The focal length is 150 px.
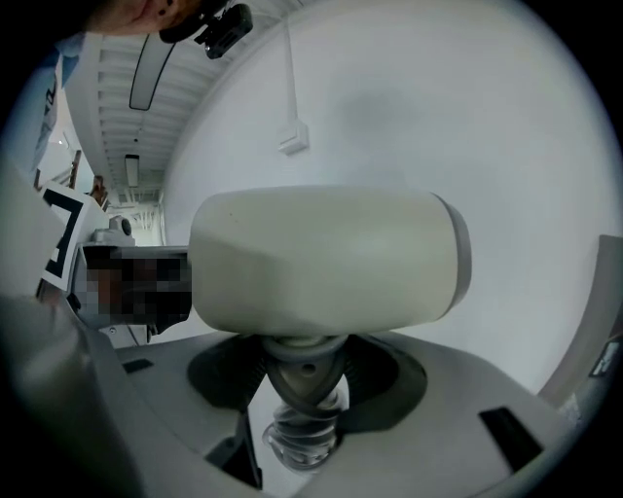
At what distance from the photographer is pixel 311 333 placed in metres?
0.07

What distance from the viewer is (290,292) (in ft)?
0.20

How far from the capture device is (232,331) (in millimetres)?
70

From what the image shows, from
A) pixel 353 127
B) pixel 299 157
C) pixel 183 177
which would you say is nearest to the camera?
pixel 353 127

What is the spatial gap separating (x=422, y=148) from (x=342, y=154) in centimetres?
20.2

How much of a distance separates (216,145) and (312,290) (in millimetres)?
1078

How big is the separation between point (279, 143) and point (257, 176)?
0.585 feet

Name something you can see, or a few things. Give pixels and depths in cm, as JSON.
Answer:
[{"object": "grey handle hinge", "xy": [303, 375], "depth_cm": 7.8}]

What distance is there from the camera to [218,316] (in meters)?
0.06

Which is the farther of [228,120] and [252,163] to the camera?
[228,120]

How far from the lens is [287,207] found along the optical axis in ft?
0.21

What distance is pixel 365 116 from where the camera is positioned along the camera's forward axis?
29.8 centimetres

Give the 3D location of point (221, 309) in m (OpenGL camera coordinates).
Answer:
(-0.044, -0.030, -0.063)

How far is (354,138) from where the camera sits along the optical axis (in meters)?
0.33

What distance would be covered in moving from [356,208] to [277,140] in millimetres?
485

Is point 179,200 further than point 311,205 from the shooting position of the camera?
Yes

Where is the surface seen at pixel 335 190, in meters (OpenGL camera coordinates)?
(0.012, 0.028, -0.068)

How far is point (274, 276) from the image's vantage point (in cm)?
6.0
